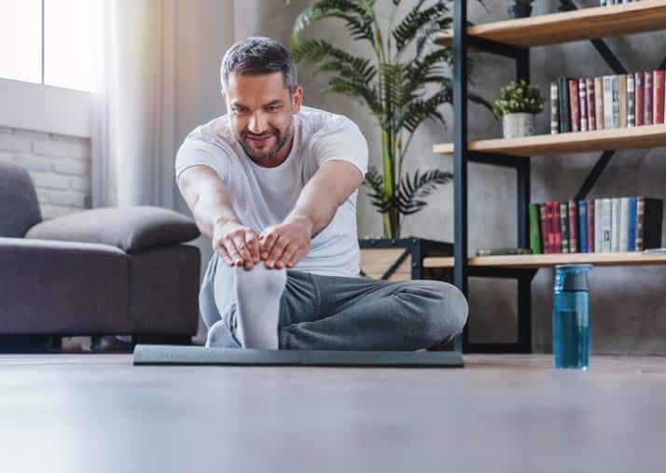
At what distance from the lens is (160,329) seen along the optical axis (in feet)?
13.8

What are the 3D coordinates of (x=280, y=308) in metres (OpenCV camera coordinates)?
(-0.10, 0.14, 2.27)

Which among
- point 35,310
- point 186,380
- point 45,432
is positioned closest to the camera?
point 45,432

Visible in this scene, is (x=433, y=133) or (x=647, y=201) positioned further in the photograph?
(x=433, y=133)

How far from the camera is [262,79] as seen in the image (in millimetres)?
2398

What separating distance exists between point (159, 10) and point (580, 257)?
2.23 meters

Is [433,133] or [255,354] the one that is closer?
[255,354]

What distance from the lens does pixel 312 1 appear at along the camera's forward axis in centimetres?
536

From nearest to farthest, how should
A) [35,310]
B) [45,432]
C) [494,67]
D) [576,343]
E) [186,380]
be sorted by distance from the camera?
1. [45,432]
2. [186,380]
3. [576,343]
4. [35,310]
5. [494,67]

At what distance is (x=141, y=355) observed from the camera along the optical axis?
2174mm

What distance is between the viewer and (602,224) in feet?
13.4

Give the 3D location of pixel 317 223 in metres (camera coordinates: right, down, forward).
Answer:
(-0.03, -0.02, 2.25)

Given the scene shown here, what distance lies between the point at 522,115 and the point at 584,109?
24cm

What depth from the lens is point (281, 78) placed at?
7.94ft

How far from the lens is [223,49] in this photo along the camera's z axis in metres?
5.28

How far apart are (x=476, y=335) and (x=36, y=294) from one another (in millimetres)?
1787

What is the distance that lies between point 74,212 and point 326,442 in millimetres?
4109

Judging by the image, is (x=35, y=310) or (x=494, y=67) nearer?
(x=35, y=310)

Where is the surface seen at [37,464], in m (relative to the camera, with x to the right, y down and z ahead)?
(-0.16, 0.13, 0.65)

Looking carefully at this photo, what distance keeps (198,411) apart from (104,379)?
2.14 ft

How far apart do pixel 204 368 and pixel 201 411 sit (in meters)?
0.96

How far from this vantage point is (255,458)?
2.20 ft

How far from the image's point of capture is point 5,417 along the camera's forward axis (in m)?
1.00
